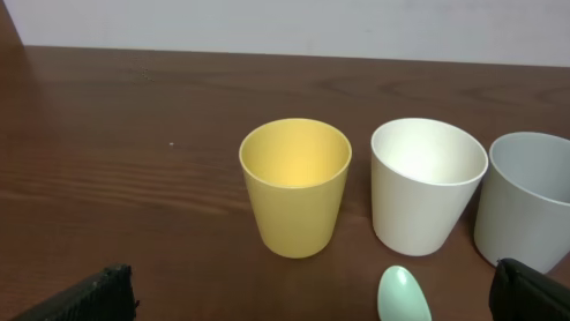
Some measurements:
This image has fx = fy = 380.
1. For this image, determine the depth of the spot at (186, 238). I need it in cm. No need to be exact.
roughly 30 centimeters
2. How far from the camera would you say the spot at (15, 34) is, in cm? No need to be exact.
roughly 63 centimeters
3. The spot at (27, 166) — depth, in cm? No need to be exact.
roughly 38 centimeters
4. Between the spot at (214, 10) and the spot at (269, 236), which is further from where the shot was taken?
the spot at (214, 10)
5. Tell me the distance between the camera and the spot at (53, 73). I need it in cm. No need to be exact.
roughly 56 centimeters
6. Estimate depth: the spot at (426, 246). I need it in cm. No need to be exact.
roughly 27 centimeters
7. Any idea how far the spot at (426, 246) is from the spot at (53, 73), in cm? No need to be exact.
roughly 56 centimeters
